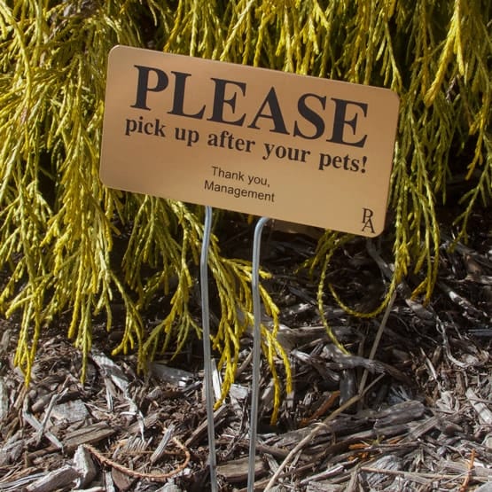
**Question:** Give me the range from the camera to the dry twig at <142, 473>.
a. 605 millimetres b. 1027 millimetres
**Answer:** a. 605 millimetres

**Question:** Give the true size of the wood chip at <88, 435> along its longest axis.
a. 14 millimetres b. 30 millimetres
**Answer:** b. 30 millimetres

**Question:** Looking at the picture, what's the actual width of the wood chip at <88, 435>?
a. 21 millimetres b. 10 millimetres
**Answer:** b. 10 millimetres

